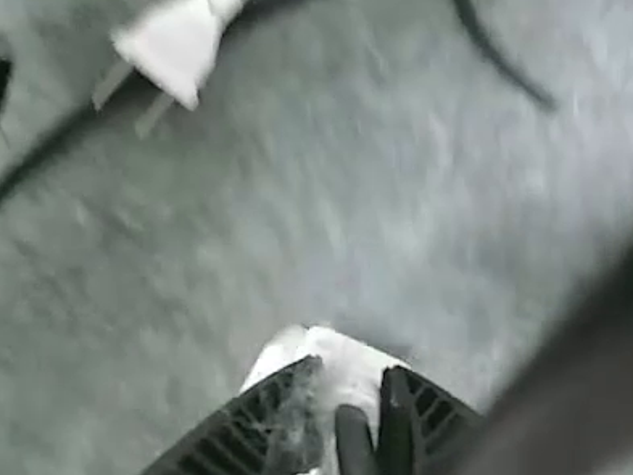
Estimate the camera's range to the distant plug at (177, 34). ~0.200 meters
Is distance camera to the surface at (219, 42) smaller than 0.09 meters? no
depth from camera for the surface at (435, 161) ~0.205 meters
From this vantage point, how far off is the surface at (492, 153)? ~0.204 meters
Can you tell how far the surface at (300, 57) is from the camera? ~0.210 meters
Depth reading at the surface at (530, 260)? ~0.203 meters
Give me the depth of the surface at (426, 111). ~0.205 meters
